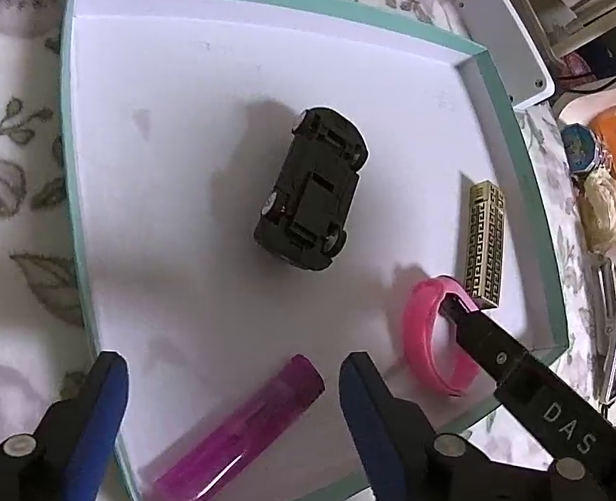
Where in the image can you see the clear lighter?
[241,432]

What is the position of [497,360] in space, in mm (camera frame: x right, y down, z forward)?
(82, 46, 172)

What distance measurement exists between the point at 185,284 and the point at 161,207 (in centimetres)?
3.2

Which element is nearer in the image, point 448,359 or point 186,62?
point 186,62

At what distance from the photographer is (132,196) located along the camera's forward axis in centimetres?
16.0

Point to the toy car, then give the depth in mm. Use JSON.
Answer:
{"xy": [312, 188], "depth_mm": 174}

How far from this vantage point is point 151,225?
162 mm

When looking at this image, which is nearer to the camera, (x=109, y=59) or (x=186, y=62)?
(x=109, y=59)

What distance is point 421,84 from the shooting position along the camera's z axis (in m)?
0.279

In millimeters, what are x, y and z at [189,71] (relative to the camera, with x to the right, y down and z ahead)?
(-52, -83, 185)

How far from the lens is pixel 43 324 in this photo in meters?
0.135

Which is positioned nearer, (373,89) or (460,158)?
(373,89)

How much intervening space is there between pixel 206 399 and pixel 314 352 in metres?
0.053

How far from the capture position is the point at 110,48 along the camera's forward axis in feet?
0.543

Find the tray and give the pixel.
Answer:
(83, 157)

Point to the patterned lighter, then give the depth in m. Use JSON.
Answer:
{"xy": [486, 243], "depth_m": 0.253}

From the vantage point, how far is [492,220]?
0.261 meters

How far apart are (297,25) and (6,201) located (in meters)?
0.176

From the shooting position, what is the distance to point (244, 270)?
7.08 inches

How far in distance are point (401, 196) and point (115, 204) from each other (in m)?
0.153

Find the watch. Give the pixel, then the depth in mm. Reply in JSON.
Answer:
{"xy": [429, 337], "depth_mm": 209}

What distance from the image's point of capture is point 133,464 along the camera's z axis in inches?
5.50
